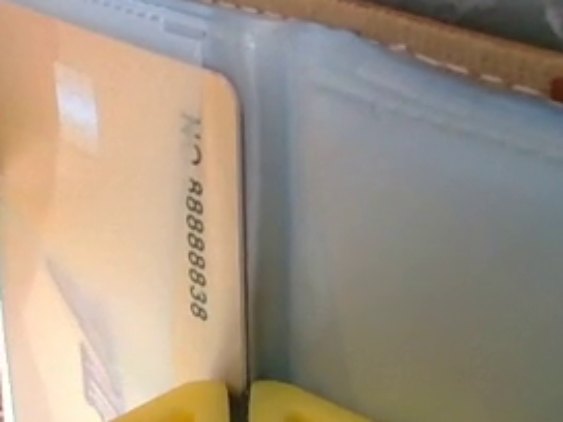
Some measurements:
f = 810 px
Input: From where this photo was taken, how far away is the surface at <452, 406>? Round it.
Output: 8 cm
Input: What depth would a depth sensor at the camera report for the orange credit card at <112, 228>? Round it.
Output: 10 cm
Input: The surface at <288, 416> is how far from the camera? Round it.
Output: 8 cm
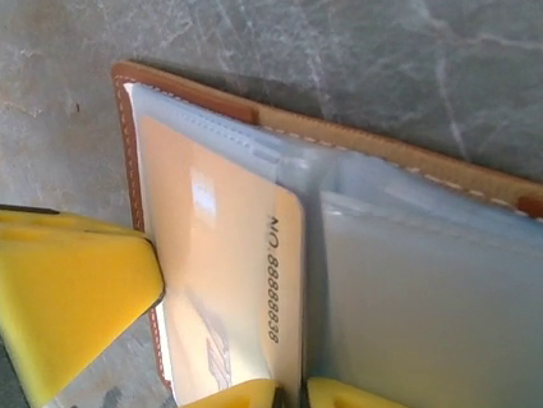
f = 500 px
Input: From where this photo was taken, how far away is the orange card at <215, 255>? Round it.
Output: 10 cm
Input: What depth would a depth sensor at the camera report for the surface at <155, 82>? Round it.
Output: 11 cm
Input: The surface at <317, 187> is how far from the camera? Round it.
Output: 7 cm
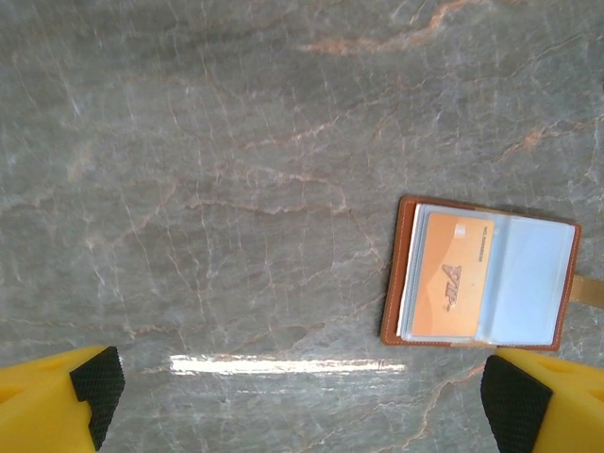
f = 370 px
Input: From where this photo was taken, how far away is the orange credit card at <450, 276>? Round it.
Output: 26 cm
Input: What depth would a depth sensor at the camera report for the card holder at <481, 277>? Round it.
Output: 27 cm
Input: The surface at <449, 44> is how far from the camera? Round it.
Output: 25 cm
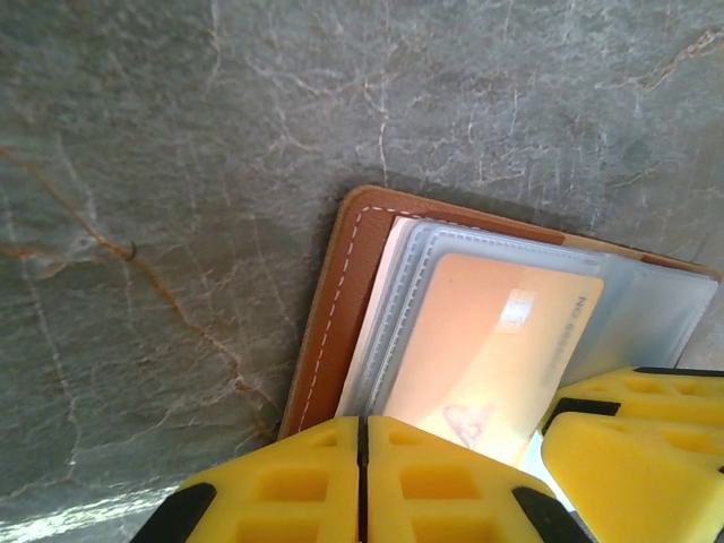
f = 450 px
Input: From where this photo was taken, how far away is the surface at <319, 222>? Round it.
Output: 8 cm
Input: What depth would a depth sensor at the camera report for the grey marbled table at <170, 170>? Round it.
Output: 6 cm
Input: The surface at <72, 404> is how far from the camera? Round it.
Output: 7 cm
